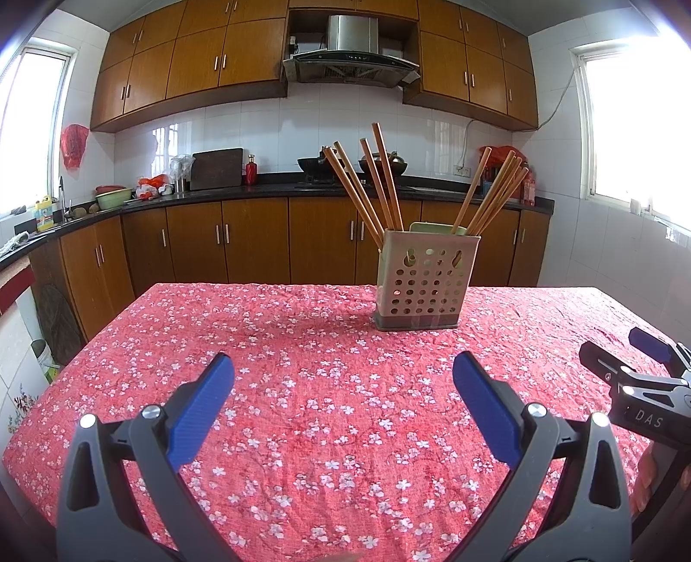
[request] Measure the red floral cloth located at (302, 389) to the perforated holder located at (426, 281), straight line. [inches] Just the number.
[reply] 8.3
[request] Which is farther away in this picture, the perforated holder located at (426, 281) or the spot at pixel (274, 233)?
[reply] spot at pixel (274, 233)
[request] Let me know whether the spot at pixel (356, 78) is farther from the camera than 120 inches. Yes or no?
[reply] no
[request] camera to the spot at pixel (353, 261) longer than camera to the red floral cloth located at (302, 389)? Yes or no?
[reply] yes
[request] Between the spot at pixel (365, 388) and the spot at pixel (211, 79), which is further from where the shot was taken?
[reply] spot at pixel (211, 79)
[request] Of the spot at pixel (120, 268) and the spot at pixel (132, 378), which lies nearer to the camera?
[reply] spot at pixel (132, 378)
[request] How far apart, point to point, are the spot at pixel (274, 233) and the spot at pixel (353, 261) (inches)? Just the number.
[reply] 18.9
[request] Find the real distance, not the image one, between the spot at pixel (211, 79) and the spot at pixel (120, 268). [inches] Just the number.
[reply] 53.4
